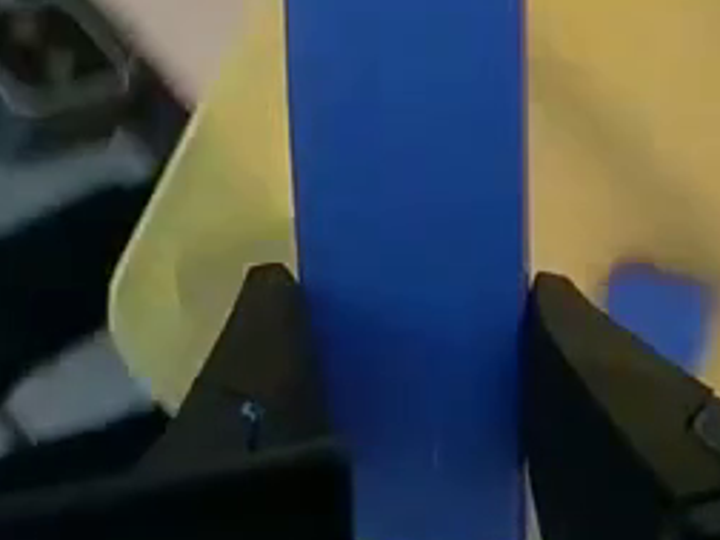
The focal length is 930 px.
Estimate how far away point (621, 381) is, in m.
0.078
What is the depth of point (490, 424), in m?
0.096
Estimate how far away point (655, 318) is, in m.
0.224
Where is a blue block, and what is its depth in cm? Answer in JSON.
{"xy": [407, 132], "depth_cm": 9.2}
